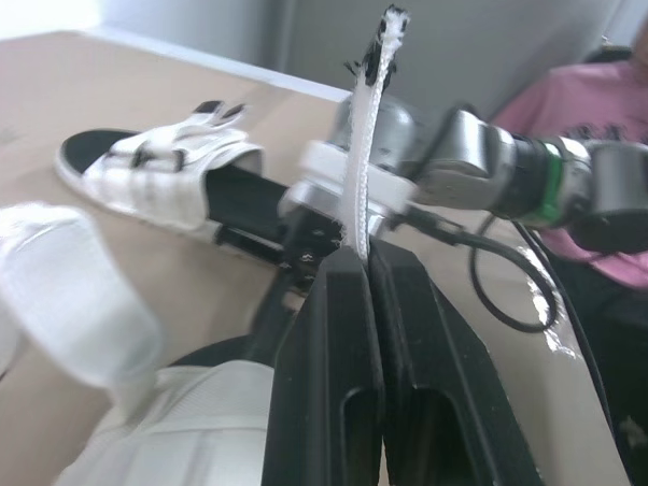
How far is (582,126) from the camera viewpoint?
2.943ft

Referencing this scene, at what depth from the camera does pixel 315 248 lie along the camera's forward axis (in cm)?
22.2

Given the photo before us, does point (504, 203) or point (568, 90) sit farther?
point (568, 90)

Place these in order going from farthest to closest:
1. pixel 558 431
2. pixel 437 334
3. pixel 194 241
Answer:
pixel 194 241, pixel 558 431, pixel 437 334

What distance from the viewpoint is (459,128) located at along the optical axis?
279 mm

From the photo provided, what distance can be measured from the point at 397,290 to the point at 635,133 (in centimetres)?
102.6

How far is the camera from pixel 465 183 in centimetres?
27.9

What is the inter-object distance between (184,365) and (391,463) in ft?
0.53

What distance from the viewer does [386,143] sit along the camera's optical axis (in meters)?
0.26

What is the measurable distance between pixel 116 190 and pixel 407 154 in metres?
0.21

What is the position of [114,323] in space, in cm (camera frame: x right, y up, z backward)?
(-8.6, -3.3, -17.5)

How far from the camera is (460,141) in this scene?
275 millimetres

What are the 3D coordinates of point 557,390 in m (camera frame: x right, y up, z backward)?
(0.157, -0.099, -0.283)

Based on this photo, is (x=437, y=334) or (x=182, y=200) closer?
(x=437, y=334)

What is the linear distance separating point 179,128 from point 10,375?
0.630 feet

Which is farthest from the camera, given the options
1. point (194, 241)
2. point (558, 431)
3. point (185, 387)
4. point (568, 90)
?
point (568, 90)

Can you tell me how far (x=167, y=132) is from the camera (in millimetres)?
315

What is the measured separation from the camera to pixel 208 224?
0.31 metres

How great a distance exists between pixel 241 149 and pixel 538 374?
0.28m

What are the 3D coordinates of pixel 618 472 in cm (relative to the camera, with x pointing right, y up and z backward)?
(16.9, -13.2, -24.1)

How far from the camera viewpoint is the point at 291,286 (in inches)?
9.34

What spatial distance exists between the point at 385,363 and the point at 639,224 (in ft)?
1.01

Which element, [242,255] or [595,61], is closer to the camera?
[242,255]
